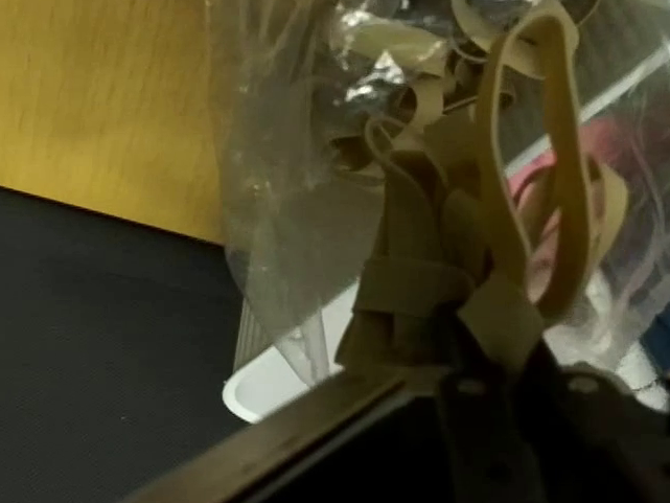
what depth is the point at (236, 404) at
Answer in centimeters.

36.4

Which is at less depth: the point at (157, 264) or the point at (33, 46)?

point at (33, 46)

Depth of the point at (143, 232) from the viewer? Answer in centimeters.

50.8

Looking at this photo, is the point at (666, 453) or the point at (4, 293) farther from where the picture was taken?

point at (4, 293)

In this picture, how far from the camera is the point at (60, 471)? Answer in centimeters.

43.4

Give an estimate of the distance between the point at (236, 404) and the point at (60, 471). Answer in centimeters.

13.9

Could you work out the distance between the point at (157, 264) and the point at (666, 453)? Answer in centimeters.

44.4

